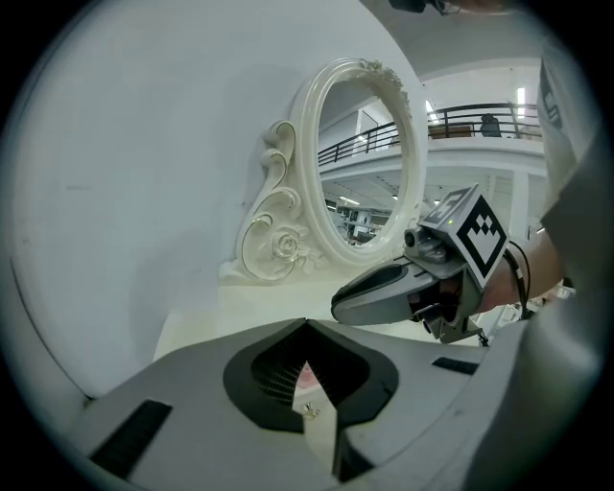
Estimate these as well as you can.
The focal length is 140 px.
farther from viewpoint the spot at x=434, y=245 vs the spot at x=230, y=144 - The spot at x=230, y=144.
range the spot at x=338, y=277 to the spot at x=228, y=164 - 15 inches.
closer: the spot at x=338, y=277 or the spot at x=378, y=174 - The spot at x=338, y=277.
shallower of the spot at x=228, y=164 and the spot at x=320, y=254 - The spot at x=228, y=164.
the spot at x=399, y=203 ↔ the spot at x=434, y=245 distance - 20 inches.
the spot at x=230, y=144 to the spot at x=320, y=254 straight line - 12 inches.
